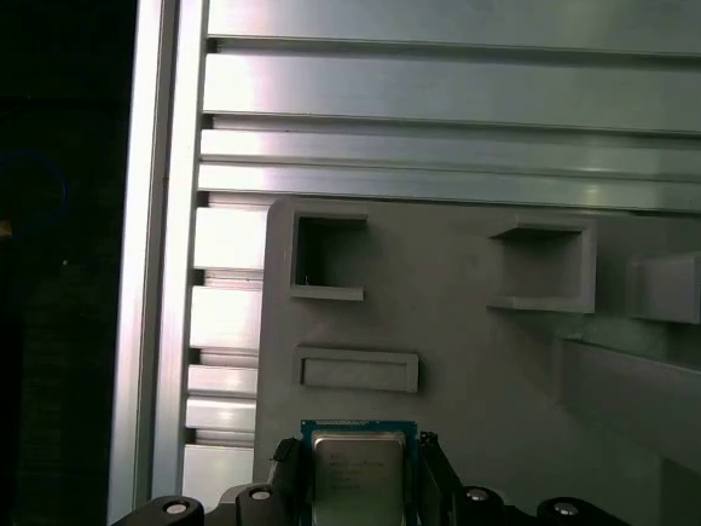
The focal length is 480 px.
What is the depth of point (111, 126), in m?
1.12
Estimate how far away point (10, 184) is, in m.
1.12
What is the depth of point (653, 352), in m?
0.23
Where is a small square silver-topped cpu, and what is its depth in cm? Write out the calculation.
Pixel: (357, 464)
Opposite edges: (314, 481), (404, 481)
Size in the image = 404 - 314 = 90 px
Physical size ~ 2.7 cm
Distance = focal length * physical size / size in the image = 480 * 2.7 / 90 = 14.4 cm
